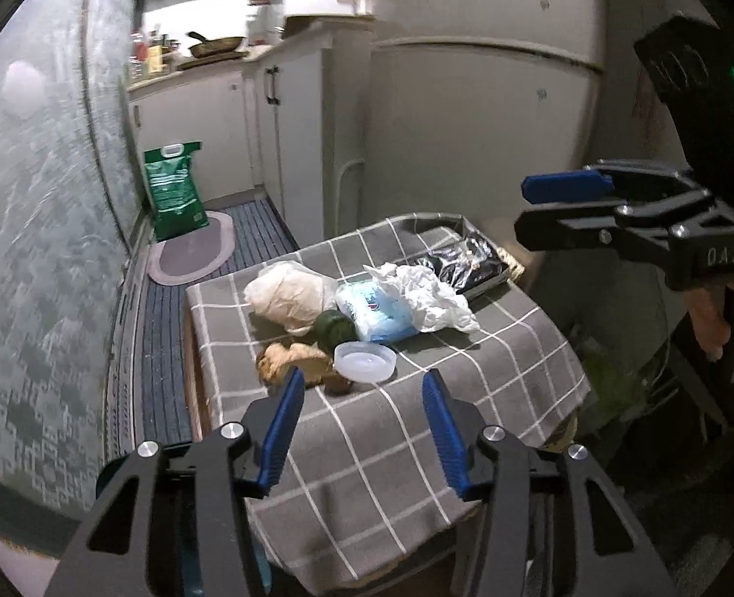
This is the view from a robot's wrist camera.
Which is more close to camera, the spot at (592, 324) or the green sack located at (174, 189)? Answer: The spot at (592, 324).
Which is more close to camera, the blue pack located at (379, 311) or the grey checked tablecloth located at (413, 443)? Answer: The grey checked tablecloth.
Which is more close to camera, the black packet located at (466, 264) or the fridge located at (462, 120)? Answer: The black packet.
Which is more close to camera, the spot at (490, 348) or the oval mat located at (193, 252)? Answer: The spot at (490, 348).
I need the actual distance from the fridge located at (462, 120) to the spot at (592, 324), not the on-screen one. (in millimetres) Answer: 518 millimetres.
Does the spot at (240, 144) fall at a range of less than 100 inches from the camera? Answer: Yes.
